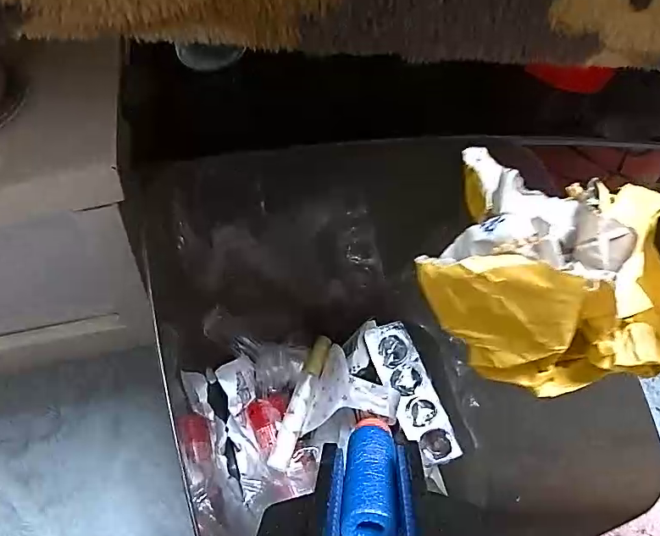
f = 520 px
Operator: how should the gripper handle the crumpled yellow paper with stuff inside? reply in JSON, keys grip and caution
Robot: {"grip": "gentle pinch on the paper, keep the open side up", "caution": "it may tear or spill its contents"}
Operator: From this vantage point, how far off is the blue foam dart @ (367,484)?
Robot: Approximately 100 mm
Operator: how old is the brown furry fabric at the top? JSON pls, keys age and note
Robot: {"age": null, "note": "can't tell its age from a photo"}
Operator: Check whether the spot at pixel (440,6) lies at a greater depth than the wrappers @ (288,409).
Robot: No
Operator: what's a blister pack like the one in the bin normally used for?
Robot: holding individual pills
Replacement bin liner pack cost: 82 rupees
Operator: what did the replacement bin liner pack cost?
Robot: The replacement bin liner pack cost 82 rupees.
